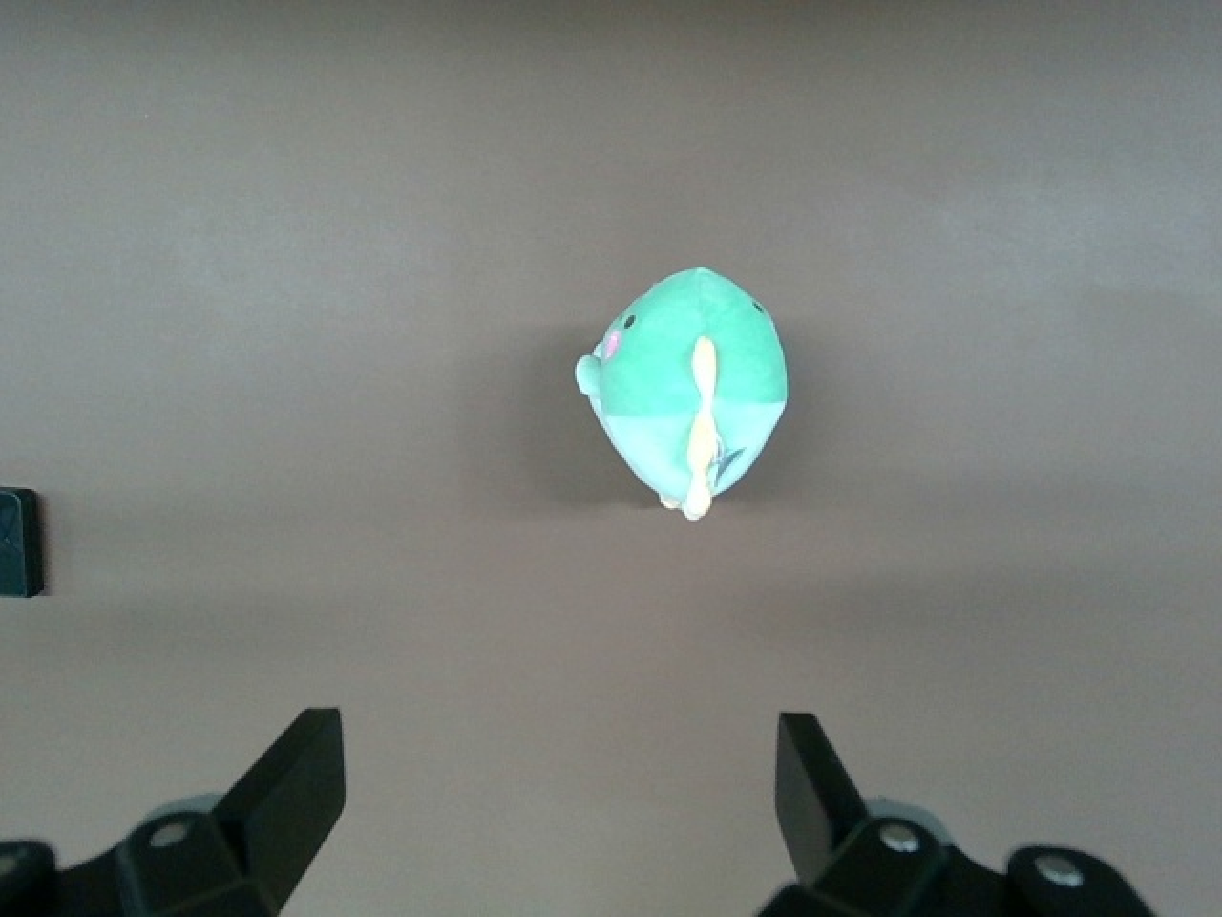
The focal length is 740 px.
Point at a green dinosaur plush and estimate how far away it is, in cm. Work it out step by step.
Position in the image: (684, 383)
Opposite edges: (621, 455), (764, 312)
Span in pixels = √((764 - 621)² + (455 - 312)²) = 202 px
True span ≈ 10.9 cm
Depth = focal length × true span / span in pixels = 740 × 10.9 / 202 = 39.9 cm
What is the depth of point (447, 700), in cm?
59.1
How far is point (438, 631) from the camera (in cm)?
58.2
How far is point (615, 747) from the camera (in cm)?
59.6
